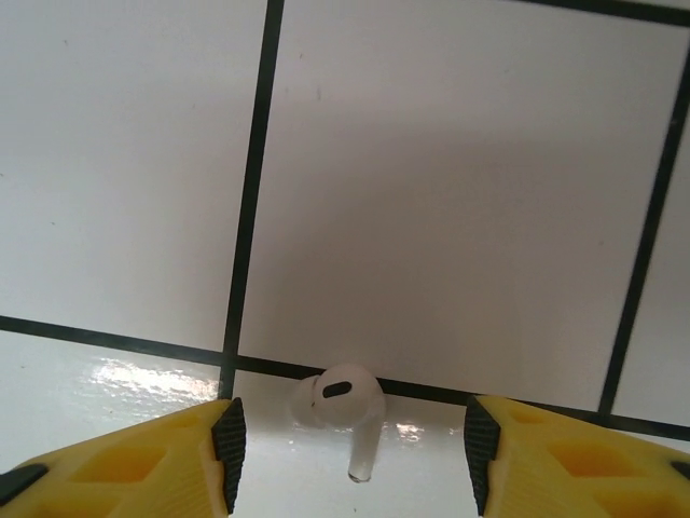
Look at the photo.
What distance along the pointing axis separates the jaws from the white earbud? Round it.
1 cm
